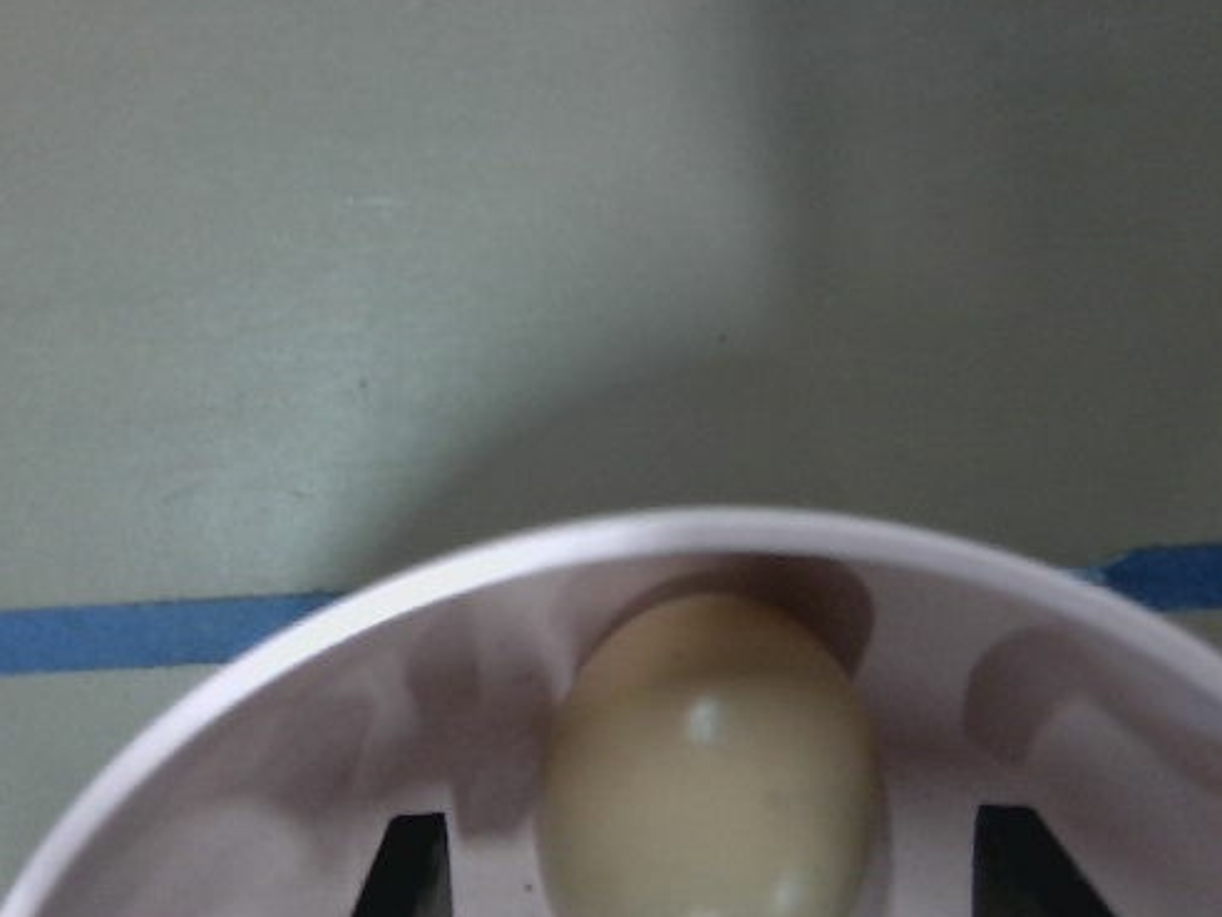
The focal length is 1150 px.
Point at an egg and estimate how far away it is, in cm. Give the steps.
Position in the image: (706, 813)
Edges: (544, 775), (870, 841)
Span in the image = √((870 − 544)² + (841 − 775)²) = 333 px
Real span ≈ 4.1 cm
Distance from the camera = focal length × real span ÷ span in the image = 1150 × 4.1 ÷ 333 = 14.2 cm
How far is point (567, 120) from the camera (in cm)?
16.1
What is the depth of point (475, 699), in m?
0.16
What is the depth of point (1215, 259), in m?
0.16
